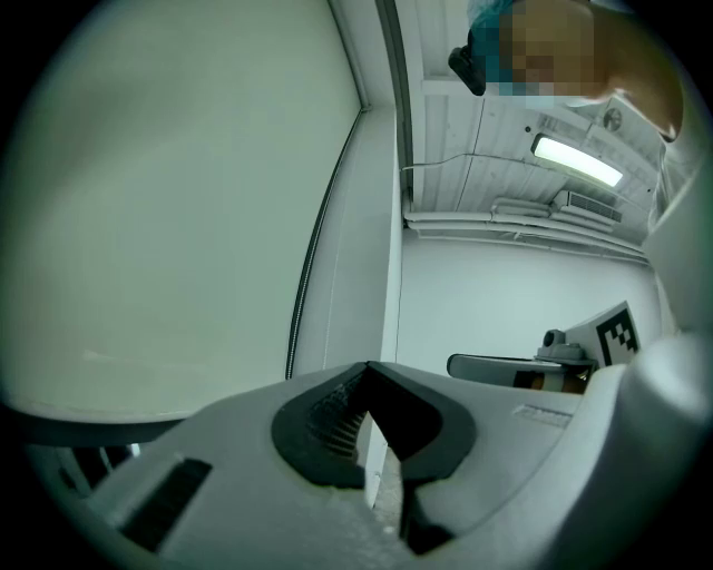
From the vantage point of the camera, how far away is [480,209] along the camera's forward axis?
1.704 m

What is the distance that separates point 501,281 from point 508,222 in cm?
66.2

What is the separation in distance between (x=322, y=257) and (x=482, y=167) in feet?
6.021

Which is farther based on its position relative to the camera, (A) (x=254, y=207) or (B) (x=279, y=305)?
(B) (x=279, y=305)

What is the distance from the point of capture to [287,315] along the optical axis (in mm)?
382

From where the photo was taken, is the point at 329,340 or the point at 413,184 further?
the point at 413,184

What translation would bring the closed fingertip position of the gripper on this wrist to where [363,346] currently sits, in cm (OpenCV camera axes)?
(0.1, 9.1, 26.3)

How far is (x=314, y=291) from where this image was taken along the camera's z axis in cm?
45.7

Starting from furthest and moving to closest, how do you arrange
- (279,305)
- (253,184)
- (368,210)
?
(368,210), (279,305), (253,184)

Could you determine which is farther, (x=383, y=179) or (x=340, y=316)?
(x=383, y=179)

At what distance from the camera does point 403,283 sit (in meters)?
1.847

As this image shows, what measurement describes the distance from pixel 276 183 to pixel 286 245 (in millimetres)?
140

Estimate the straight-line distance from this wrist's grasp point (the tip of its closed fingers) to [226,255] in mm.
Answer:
261

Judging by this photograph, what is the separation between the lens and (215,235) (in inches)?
7.77

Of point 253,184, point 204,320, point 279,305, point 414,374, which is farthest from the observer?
point 279,305

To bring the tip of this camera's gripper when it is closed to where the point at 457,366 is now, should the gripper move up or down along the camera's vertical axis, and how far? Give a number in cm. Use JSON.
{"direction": "down", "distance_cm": 2.3}

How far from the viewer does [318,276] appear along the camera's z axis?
46.8 centimetres

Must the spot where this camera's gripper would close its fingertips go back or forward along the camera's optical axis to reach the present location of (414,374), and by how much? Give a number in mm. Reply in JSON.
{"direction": "back", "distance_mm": 24}

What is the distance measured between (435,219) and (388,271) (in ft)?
4.940

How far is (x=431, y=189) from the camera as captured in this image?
5.371 ft

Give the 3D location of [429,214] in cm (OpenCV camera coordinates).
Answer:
(70.6, -71.2, 156.4)

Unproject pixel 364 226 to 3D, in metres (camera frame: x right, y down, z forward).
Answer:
(0.015, -0.170, 0.479)

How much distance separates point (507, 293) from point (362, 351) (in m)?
2.025

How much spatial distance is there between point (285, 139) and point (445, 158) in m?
1.605

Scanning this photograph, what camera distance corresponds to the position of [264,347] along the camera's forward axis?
0.304 m

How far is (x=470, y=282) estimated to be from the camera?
168.6cm

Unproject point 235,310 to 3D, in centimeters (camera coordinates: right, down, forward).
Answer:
(-20.6, 4.3, 24.1)
